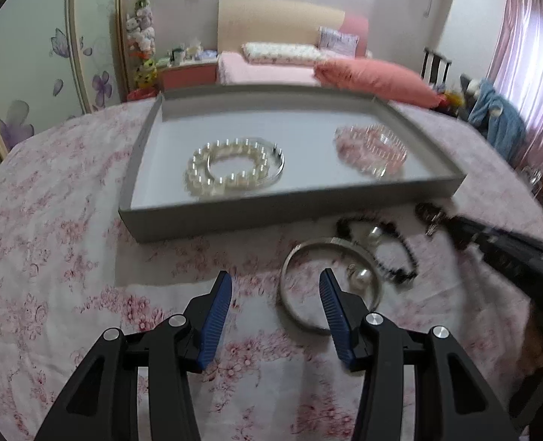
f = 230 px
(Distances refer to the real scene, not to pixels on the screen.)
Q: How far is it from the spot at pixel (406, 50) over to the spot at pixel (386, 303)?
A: approximately 3103 millimetres
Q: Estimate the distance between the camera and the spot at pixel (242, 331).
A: approximately 117 millimetres
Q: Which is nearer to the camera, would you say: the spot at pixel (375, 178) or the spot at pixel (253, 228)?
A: the spot at pixel (253, 228)
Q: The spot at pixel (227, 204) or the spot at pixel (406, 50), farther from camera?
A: the spot at pixel (406, 50)
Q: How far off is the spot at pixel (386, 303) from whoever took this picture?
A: approximately 133 millimetres
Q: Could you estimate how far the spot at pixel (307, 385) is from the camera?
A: approximately 100 millimetres
